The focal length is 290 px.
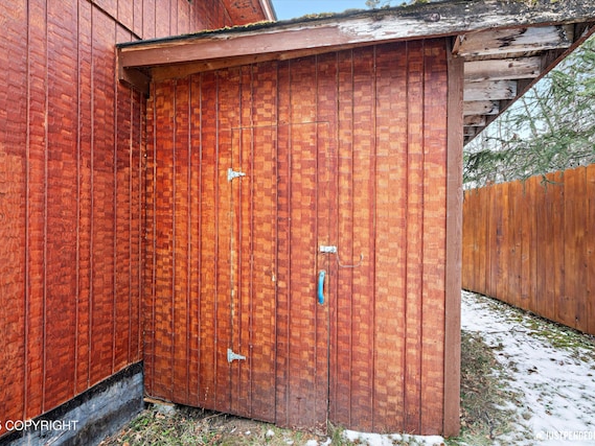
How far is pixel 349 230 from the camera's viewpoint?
2.32 meters

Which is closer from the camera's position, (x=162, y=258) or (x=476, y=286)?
(x=162, y=258)

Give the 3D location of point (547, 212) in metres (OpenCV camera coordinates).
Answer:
(3.75, -0.16, 4.36)

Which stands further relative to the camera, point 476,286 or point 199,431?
point 476,286

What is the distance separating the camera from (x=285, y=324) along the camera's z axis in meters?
2.44

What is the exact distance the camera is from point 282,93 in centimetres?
243

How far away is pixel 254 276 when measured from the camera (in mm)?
2509

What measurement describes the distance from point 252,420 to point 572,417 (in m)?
2.62

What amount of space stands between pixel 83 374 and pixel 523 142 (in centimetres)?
567

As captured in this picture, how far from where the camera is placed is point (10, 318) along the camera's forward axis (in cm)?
182

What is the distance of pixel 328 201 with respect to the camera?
92.2 inches

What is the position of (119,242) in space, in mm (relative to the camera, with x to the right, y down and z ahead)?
(-1556, 174, 2548)

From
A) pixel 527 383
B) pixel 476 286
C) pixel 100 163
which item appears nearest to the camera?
pixel 100 163

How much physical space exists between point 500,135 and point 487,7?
10226 mm

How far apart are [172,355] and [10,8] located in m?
2.80

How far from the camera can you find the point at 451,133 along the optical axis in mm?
2124

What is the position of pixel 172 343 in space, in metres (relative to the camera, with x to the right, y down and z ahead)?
(-1.18, 1.13, 2.73)

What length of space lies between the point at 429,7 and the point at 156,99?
238cm

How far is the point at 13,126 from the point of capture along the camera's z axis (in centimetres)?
182

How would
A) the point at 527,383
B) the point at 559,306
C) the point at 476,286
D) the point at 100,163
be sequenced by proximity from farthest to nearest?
the point at 476,286 → the point at 559,306 → the point at 527,383 → the point at 100,163

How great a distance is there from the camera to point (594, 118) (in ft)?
14.5

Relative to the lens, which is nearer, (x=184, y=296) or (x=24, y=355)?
(x=24, y=355)

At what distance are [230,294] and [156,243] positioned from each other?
2.91 ft
